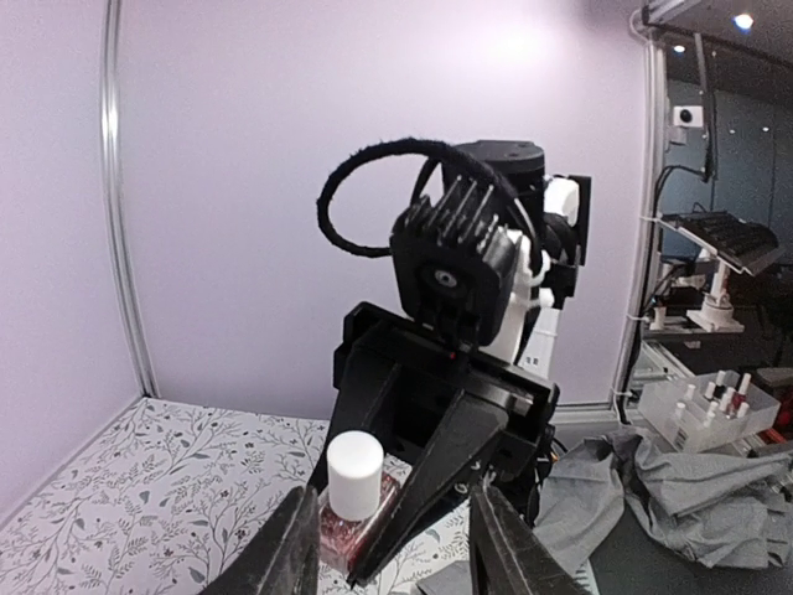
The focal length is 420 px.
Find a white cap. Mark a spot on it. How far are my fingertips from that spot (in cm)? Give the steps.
Where the fingertips would meet: at (394, 505), depth ≈ 9.4 cm
White cap: at (356, 455), depth ≈ 10.8 cm
Forward = object depth - fingertip depth = 10.8 - 9.4 = 1.4 cm
Right of the fingertips ≈ -1.0 cm
Down from the fingertips ≈ -0.8 cm
Straight-line distance = sqrt(forward^2 + right^2 + down^2) = sqrt(1.4^2 + (-1.0)^2 + (-0.8)^2) = 1.9 cm
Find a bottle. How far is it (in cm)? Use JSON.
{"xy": [359, 496], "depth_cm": 10.9}
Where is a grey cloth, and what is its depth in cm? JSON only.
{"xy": [711, 507], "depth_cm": 41.6}
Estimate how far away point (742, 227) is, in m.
0.647
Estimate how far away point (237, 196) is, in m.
0.721
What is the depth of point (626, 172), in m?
0.639
